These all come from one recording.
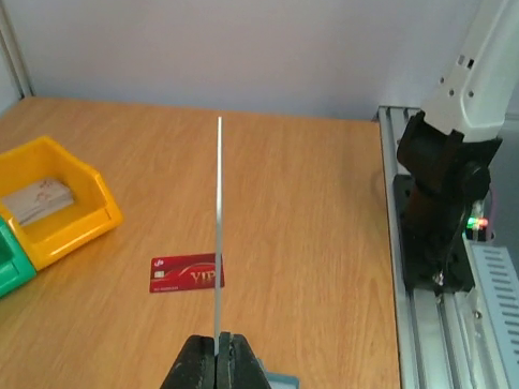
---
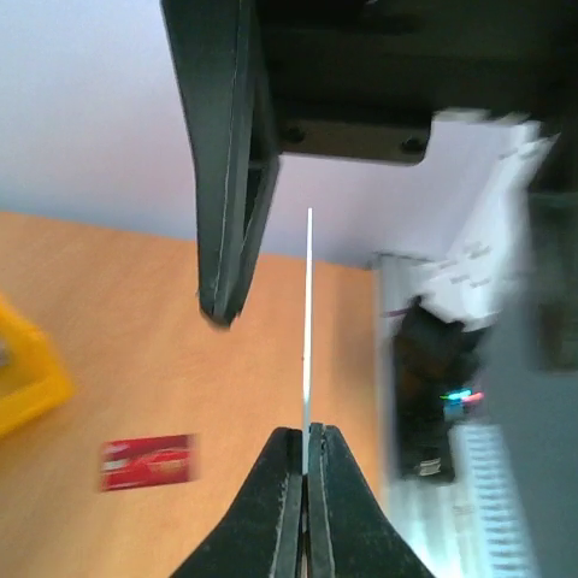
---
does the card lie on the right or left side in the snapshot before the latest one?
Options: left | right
left
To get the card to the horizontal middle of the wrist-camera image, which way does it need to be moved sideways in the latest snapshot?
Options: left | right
right
